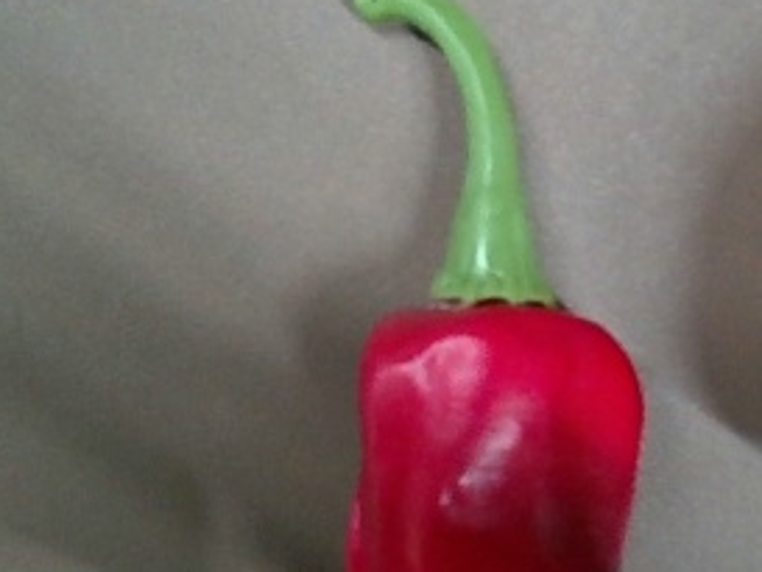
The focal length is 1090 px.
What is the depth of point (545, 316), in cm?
14.7
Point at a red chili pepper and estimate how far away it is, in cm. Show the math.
Position in the image: (481, 556)
Edge pixels: (362, 464), (635, 483)
Size in the image = √((635 - 362)² + (483 - 464)²) = 274 px
Real size ≈ 3.7 cm
Depth = focal length × real size / size in the image = 1090 × 3.7 / 274 = 14.7 cm
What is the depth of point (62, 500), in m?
0.169
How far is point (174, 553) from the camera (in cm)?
17.2
